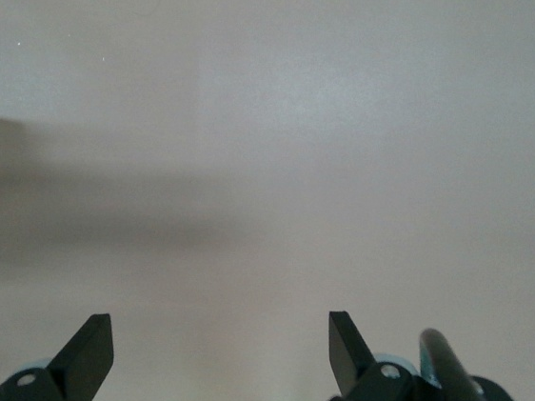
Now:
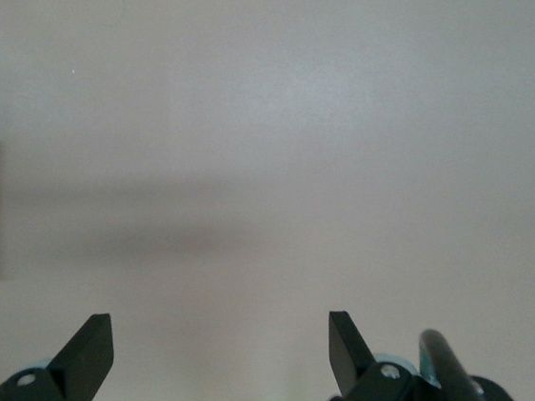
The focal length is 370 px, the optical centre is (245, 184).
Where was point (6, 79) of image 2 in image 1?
[34, 62]
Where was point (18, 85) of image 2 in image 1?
[46, 69]
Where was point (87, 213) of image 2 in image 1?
[106, 203]
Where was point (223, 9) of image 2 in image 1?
[259, 6]
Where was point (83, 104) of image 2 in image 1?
[111, 92]
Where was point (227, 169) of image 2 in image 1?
[251, 167]
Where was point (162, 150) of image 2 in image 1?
[187, 145]
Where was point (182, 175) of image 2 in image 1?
[206, 171]
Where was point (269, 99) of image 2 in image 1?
[300, 100]
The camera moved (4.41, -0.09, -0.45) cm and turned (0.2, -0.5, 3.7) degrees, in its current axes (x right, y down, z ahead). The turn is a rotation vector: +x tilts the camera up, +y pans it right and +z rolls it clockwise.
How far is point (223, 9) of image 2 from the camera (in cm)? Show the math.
Match in image 1: (259, 6)
Lens distortion: small
Corrected for the turn = (259, 6) rotated by (-0.2, 0.5, -3.7) degrees = (251, 7)
Disparity in x = 251 - 223 = 28 px
Pixels from centre = 251 - 245 = 6 px
Depth = (focal length * move right - pixels from centre * move ahead) / disparity = (370 * 4.41 - 6 * (-0.45)) / 28 = (1631.7 - (-2.7)) / 28 = 1634.4 / 28 = 58.4 cm
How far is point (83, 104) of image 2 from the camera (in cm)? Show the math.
Match in image 1: (111, 92)
Lens distortion: small
Corrected for the turn = (111, 92) rotated by (-0.2, 0.5, -3.7) degrees = (109, 102)
Disparity in x = 109 - 83 = 26 px
Pixels from centre = 109 - 245 = -136 px
Depth = (focal length * move right - pixels from centre * move ahead) / disparity = (370 * 4.41 - (-136) * (-0.45)) / 26 = (1631.7 - 61.2) / 26 = 1570.5 / 26 = 60.4 cm
